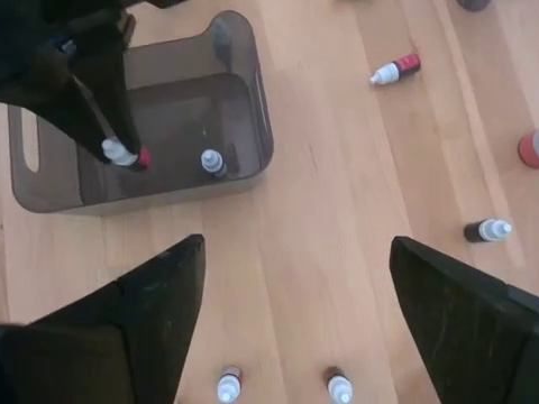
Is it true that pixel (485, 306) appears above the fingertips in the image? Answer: no
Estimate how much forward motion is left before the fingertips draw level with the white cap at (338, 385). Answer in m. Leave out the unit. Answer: 0.117
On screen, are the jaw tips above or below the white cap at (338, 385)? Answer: above
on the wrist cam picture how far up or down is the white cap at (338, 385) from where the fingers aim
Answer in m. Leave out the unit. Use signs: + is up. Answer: -0.177
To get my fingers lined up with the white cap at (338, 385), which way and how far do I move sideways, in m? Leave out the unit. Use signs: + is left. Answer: -0.046
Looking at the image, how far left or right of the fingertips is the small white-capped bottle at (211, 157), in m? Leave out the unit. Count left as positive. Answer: 0.056
